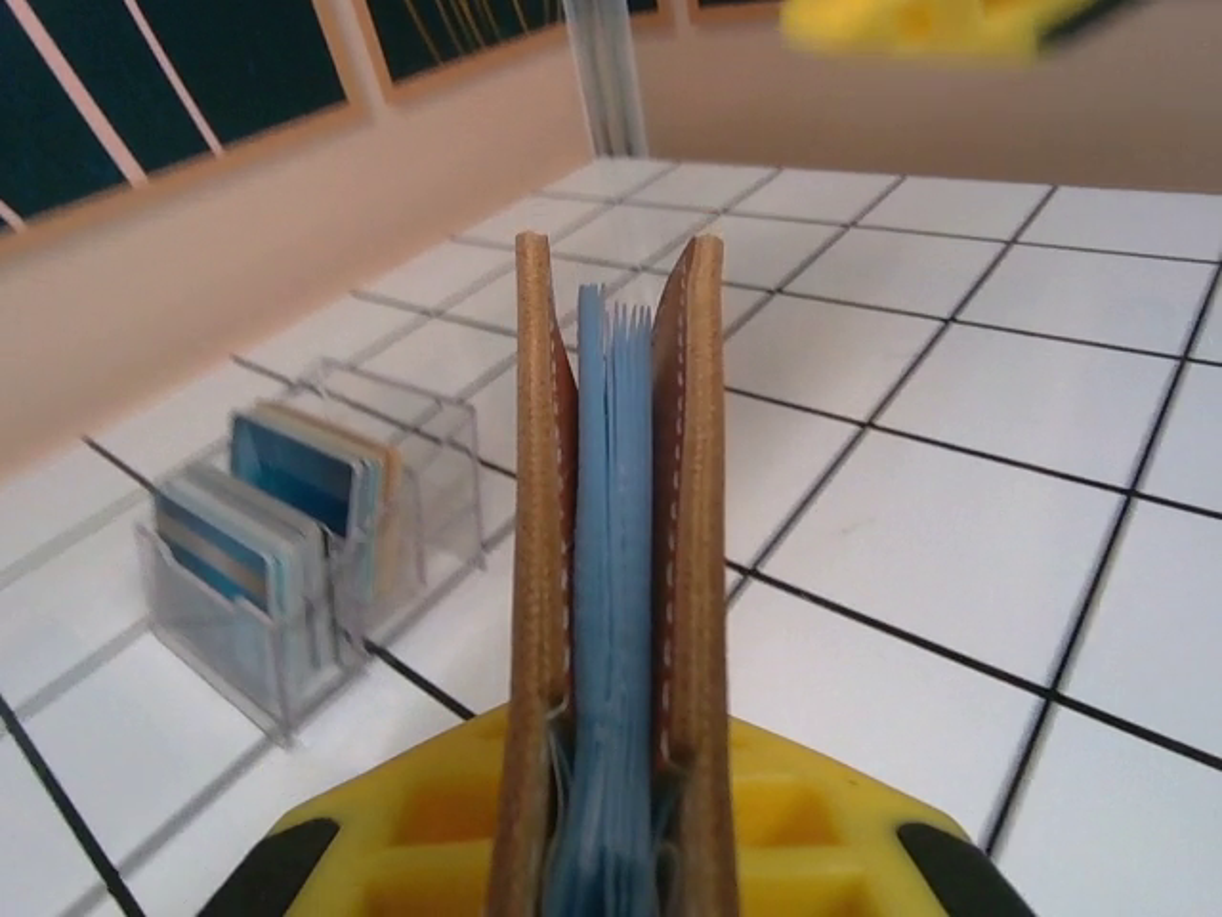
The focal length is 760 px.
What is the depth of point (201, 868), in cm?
22.2
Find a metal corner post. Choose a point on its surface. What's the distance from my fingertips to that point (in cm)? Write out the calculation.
Where the fingertips would meet: at (618, 738), depth ≈ 9.4 cm
Metal corner post: at (617, 71), depth ≈ 71.9 cm
Ahead = object depth - fingertip depth = 71.9 - 9.4 = 62.5 cm
Right of the fingertips ≈ 0.8 cm
Down from the fingertips ≈ -40.8 cm
Total distance = √(ahead² + right² + down²) = √(62.5² + 0.8² + (-40.8)²) = 74.6 cm
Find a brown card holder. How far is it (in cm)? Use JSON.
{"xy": [690, 400], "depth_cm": 6.3}
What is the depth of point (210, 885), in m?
0.217
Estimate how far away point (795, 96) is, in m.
0.631
